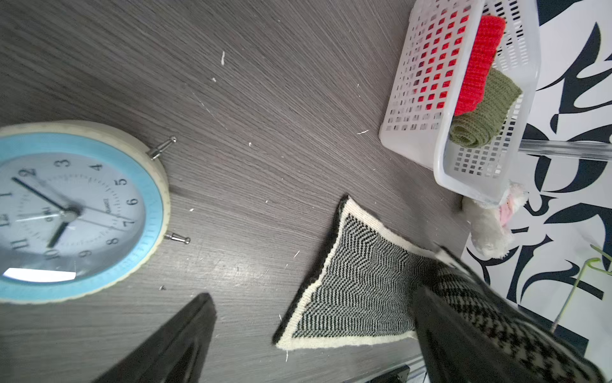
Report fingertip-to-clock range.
12.1 centimeters
